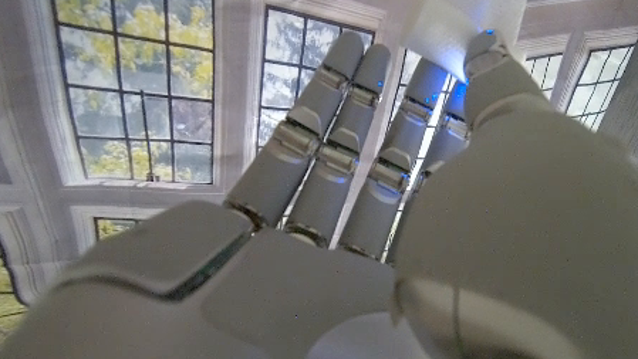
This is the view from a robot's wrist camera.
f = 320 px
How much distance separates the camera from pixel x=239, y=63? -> Around 477mm.
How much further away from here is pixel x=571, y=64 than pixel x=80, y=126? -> 176mm more distance.
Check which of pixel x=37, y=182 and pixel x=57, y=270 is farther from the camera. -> Pixel x=57, y=270 is further.
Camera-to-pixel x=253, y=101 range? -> 506mm, roughly.
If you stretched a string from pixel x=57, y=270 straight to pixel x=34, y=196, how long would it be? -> I get 132mm.
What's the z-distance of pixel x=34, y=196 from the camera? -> Around 517mm.
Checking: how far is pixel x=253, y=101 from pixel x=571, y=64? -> Around 719mm, point to point.
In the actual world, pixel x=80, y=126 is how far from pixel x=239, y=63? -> Looks like 218mm.
